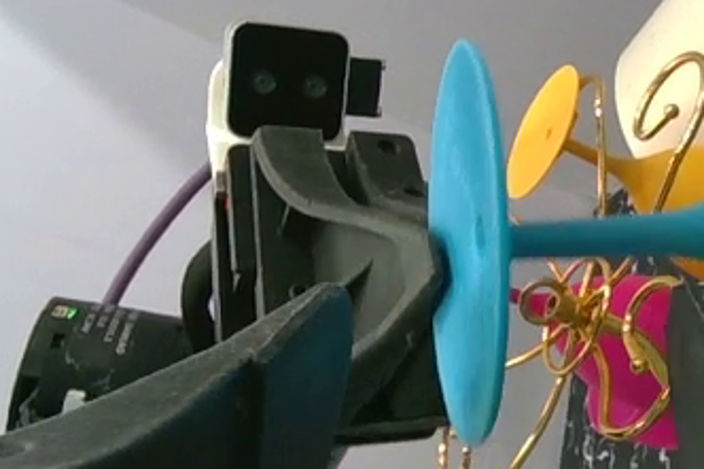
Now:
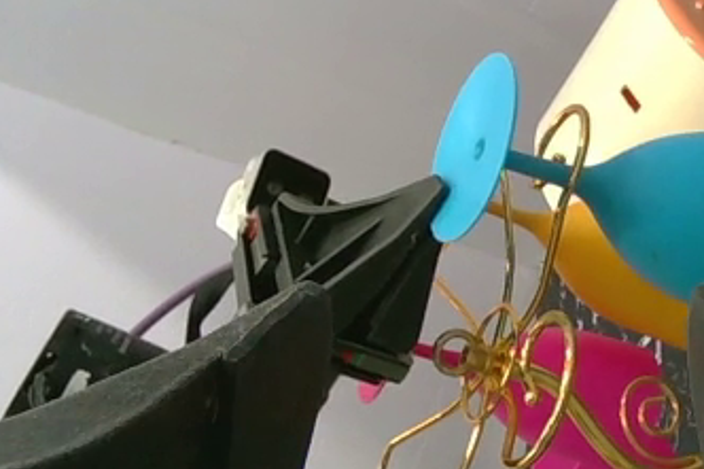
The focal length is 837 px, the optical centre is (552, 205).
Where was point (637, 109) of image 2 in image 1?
out of view
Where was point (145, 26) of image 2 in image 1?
out of view
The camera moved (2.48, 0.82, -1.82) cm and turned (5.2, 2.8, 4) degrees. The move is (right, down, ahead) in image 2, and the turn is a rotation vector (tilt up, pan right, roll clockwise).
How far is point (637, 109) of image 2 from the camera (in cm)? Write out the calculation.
Match in image 1: out of view, so can't triangulate
Estimated depth ≈ 53.3 cm
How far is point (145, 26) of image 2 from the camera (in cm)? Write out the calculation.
Match in image 1: out of view, so can't triangulate
Estimated depth ≈ 88.9 cm
